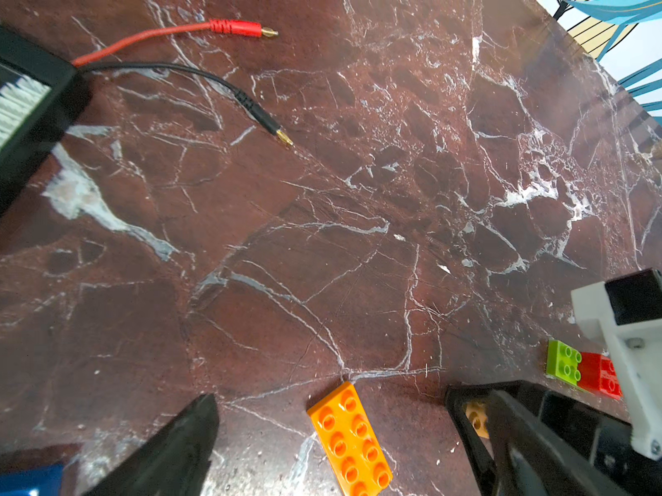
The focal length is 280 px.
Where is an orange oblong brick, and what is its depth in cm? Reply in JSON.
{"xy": [339, 419], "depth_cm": 17.2}
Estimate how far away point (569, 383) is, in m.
0.270
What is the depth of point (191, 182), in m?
0.170
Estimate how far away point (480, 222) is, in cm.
26.8
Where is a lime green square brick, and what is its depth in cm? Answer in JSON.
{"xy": [563, 357], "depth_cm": 27.0}
